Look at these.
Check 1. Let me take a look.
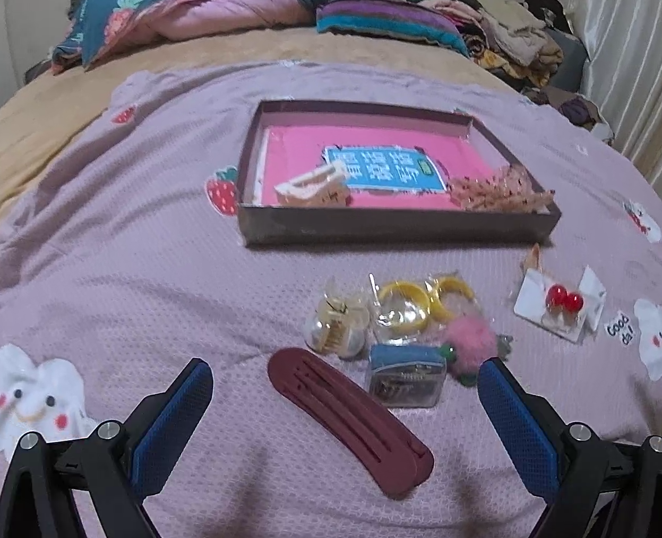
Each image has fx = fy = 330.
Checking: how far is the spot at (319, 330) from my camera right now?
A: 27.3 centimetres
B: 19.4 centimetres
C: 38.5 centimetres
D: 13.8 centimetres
B
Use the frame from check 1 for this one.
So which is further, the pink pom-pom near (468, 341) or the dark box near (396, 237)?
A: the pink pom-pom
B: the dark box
B
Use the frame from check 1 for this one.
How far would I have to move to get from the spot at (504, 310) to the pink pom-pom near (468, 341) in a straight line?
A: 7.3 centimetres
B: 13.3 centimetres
A
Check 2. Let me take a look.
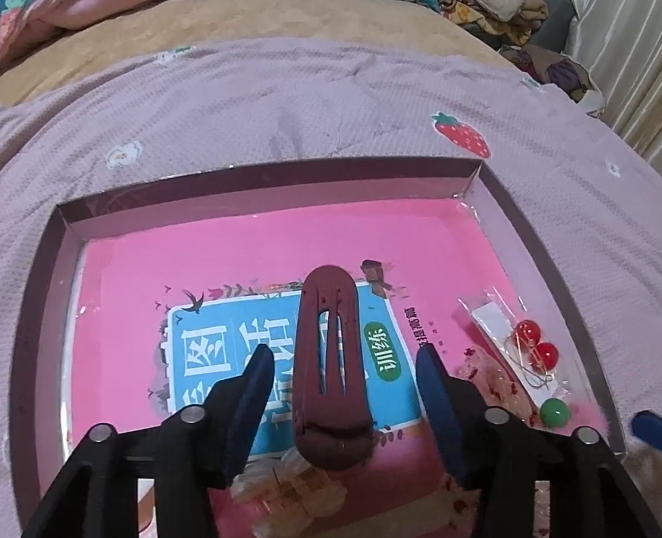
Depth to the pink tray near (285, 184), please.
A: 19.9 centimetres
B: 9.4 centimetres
A
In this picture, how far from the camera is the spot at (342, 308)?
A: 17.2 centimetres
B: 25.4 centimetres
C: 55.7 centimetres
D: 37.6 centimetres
A
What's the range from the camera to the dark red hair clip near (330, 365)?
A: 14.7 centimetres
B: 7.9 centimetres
A
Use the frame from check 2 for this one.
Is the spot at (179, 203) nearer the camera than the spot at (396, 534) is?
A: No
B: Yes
A
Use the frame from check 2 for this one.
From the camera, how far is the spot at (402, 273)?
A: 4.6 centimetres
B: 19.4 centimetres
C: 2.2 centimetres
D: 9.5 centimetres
B
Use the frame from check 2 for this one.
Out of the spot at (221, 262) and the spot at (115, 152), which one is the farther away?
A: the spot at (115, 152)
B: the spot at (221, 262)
A
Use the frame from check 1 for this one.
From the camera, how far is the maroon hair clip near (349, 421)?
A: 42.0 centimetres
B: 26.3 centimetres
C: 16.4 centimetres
C
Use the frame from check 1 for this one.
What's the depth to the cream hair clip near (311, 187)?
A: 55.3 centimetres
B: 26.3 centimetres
B
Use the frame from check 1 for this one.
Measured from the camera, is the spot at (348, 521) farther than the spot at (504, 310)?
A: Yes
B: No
B
